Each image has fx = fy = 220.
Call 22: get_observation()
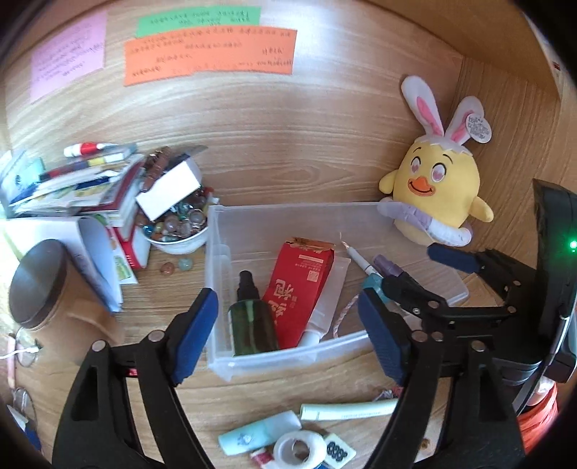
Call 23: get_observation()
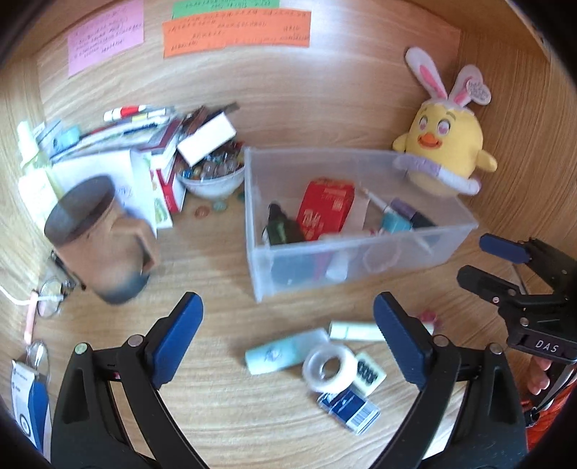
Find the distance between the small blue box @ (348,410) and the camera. roughly 13.2 centimeters
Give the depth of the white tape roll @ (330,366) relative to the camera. roughly 16.5 centimeters
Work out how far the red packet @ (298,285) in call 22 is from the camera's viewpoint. roughly 22.2 centimeters
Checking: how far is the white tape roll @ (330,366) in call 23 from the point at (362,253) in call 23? roughly 10.4 centimeters
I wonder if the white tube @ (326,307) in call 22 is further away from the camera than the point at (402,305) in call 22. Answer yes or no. yes
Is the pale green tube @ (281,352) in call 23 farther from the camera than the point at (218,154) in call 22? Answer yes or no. no
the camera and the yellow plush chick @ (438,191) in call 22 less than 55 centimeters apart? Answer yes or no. yes
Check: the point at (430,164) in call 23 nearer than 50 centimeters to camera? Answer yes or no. yes
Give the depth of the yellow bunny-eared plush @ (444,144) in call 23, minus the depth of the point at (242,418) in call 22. 12.0 centimeters
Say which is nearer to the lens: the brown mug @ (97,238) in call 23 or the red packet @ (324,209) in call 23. the brown mug
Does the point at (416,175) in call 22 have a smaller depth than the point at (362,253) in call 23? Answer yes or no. no
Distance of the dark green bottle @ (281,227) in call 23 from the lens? roughly 23.0 centimeters
